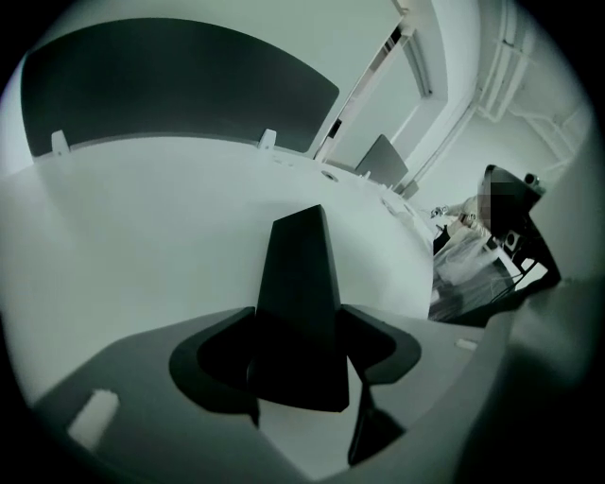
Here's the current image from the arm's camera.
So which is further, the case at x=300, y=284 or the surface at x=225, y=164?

The surface at x=225, y=164

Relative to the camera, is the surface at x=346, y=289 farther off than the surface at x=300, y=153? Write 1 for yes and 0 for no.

0

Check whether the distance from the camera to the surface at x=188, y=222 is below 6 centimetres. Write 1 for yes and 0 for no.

0

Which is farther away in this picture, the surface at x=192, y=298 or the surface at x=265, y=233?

The surface at x=265, y=233

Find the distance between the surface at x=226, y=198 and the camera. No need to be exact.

19 centimetres

